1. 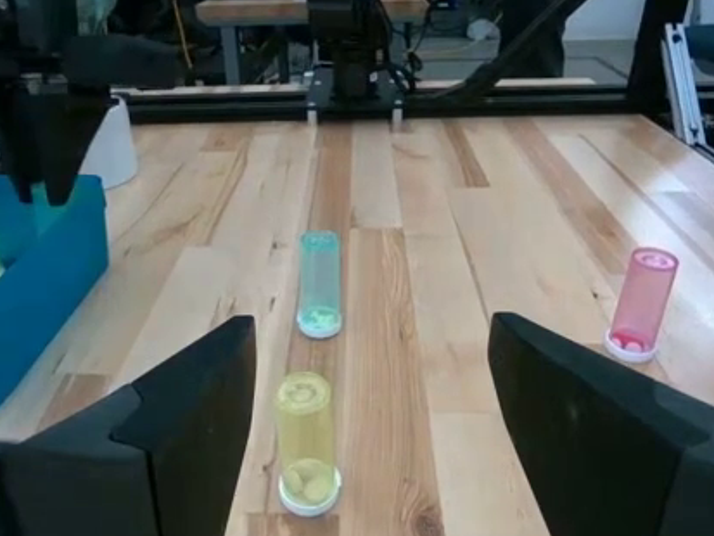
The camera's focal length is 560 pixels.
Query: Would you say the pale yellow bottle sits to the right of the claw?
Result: No.
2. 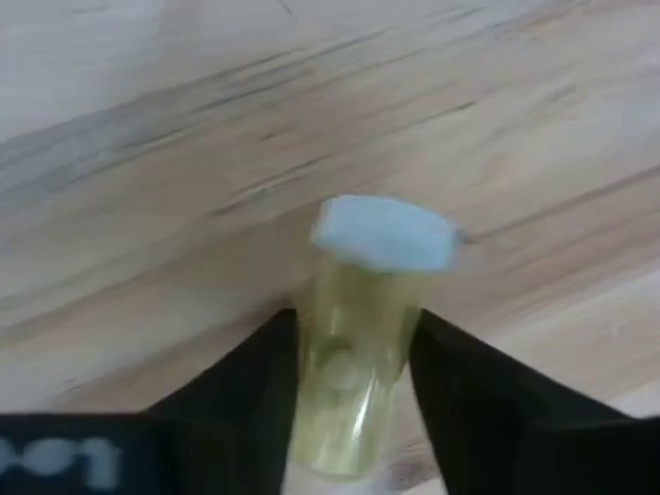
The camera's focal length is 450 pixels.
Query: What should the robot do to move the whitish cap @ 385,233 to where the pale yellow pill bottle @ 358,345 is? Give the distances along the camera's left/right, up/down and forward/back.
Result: Left: 0.5 cm, down: 2.4 cm and forward: 0.4 cm.
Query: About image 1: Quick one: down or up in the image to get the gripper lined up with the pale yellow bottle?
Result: Down.
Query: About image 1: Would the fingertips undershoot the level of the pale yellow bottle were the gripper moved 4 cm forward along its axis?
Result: Yes.
